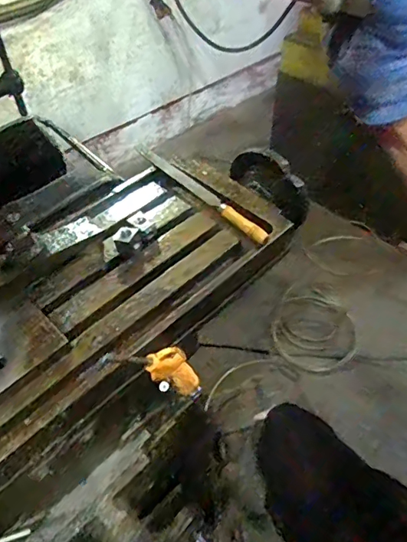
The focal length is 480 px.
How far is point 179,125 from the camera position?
229.2 cm

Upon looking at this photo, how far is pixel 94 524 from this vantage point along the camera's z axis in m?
0.593

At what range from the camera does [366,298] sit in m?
1.749

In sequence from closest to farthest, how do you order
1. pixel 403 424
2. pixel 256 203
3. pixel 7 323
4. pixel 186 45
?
pixel 7 323 → pixel 256 203 → pixel 403 424 → pixel 186 45

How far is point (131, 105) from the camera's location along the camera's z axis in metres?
2.054

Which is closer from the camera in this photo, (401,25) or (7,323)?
(401,25)

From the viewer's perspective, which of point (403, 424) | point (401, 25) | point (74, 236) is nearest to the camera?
point (401, 25)

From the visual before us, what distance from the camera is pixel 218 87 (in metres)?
2.371

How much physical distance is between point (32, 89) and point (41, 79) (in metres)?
0.053

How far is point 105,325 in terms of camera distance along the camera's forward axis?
0.562 metres

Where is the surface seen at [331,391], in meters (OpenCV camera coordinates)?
(0.381, 0.358, 1.477)

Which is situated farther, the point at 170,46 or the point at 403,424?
the point at 170,46

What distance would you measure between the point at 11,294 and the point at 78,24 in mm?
1475

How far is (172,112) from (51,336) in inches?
73.87

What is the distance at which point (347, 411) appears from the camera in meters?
1.449

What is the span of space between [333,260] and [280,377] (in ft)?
1.746

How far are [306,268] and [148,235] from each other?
1.206 metres

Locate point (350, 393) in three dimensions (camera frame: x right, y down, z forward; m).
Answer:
(0.439, 0.365, 1.480)

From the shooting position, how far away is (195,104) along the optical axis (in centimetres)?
225.2

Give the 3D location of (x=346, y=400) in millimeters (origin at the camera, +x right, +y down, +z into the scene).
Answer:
(422, 381, 1464)

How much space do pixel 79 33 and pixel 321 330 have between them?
53.55 inches

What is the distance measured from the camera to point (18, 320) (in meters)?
0.548
